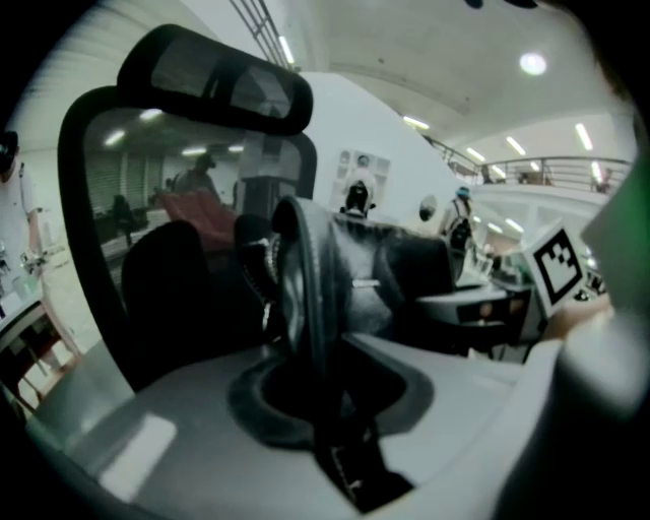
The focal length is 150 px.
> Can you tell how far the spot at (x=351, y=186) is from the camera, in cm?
The spot at (x=351, y=186) sits about 176.5 centimetres away.
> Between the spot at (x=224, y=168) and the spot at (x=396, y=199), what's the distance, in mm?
Estimated: 2852 millimetres.
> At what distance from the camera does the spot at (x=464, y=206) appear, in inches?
54.6 inches or so.
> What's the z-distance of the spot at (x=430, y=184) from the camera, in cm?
I'd say 241.5 centimetres.
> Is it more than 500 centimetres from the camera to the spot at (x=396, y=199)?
no
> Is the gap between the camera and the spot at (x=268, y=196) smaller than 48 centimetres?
yes
